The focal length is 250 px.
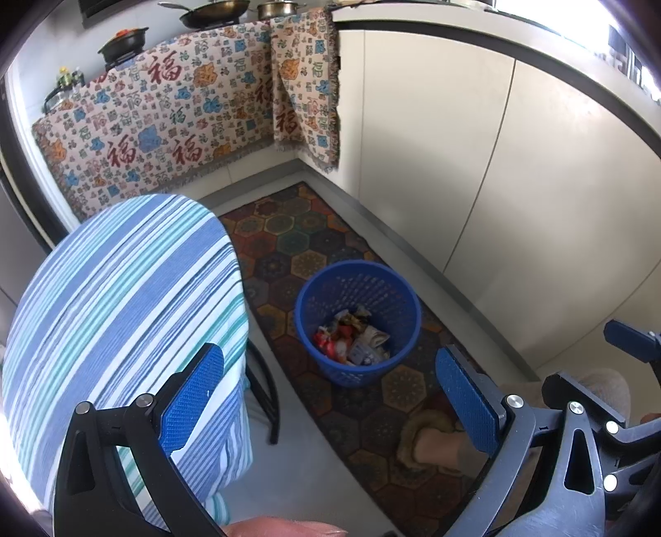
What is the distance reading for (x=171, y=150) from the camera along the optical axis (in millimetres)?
744

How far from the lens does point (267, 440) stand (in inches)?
21.38

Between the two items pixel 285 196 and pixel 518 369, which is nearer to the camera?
pixel 518 369

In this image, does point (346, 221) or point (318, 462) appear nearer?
point (318, 462)

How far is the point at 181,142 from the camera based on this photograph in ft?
2.46

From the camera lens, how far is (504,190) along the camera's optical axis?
41.9 cm

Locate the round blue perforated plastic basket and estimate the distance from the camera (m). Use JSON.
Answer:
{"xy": [358, 284], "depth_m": 0.618}

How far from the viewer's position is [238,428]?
24.2cm

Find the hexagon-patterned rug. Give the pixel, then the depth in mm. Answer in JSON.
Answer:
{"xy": [288, 231], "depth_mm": 991}

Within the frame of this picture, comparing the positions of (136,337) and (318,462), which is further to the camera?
(318,462)

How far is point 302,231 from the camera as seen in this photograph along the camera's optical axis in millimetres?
985

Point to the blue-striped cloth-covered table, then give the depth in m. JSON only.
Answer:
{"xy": [123, 289], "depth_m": 0.283}

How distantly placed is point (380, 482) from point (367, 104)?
101.9 cm

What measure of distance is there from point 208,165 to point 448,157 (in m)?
0.89

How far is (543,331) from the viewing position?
44.8 centimetres

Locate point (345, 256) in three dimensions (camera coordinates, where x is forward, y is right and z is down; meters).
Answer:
(0.902, 0.059, -0.060)

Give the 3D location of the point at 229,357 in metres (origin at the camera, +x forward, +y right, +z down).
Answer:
(0.236, -0.102, 0.086)

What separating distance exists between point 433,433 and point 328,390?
0.976 feet

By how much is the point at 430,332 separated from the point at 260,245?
67.9 cm

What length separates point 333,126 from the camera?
30.29 inches
